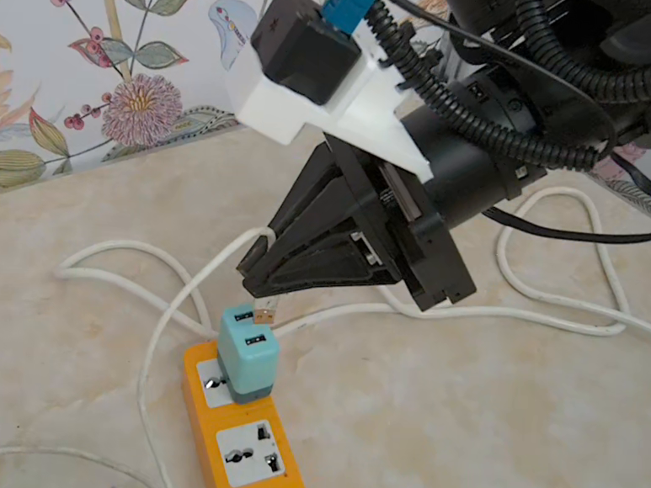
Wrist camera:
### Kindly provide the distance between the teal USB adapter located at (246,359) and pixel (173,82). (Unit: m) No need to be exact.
Somewhere around 0.36 meters.

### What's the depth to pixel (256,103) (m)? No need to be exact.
0.20 meters or so.

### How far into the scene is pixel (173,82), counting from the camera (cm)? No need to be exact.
59 centimeters.

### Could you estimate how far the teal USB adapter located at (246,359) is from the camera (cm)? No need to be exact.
Somewhere near 33 centimeters.

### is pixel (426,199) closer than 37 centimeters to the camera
yes

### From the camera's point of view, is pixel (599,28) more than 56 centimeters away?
no

